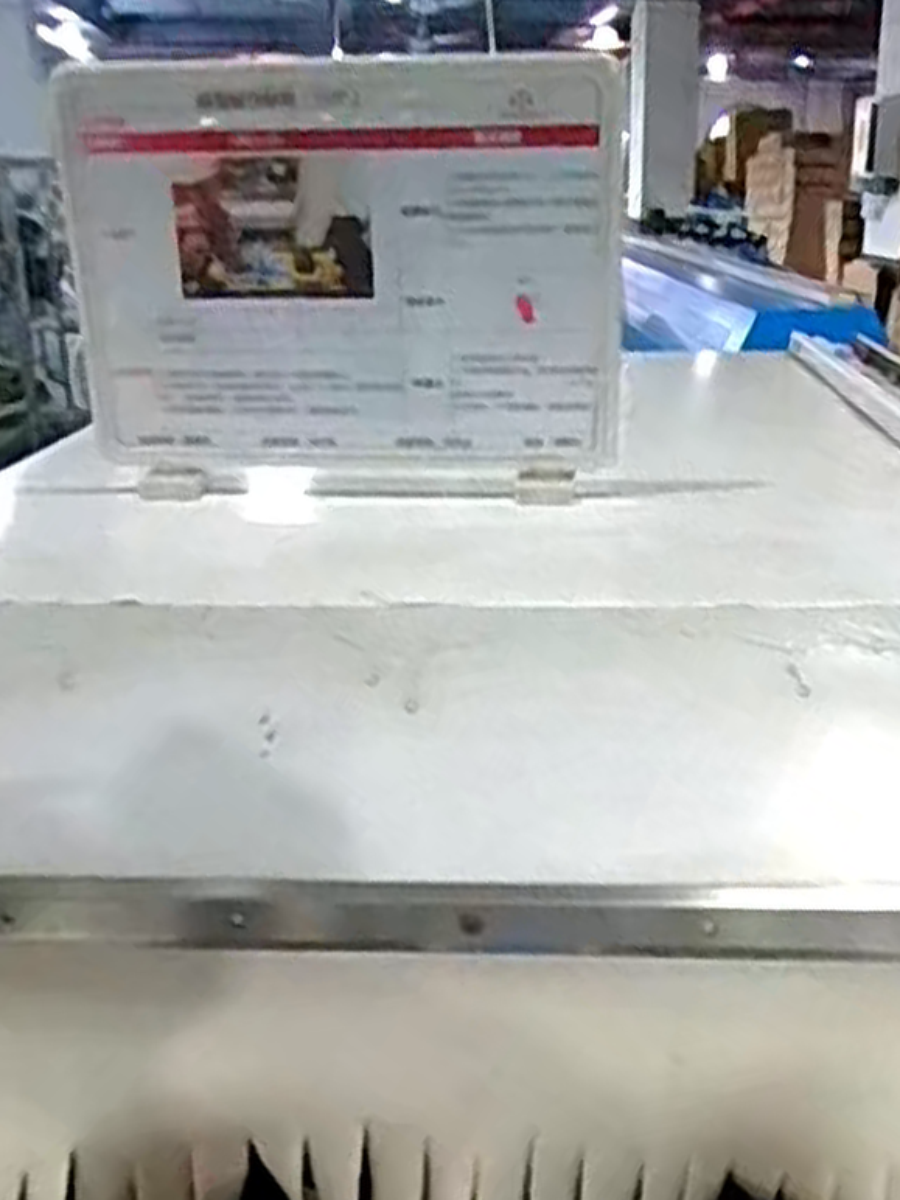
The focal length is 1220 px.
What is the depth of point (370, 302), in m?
0.65
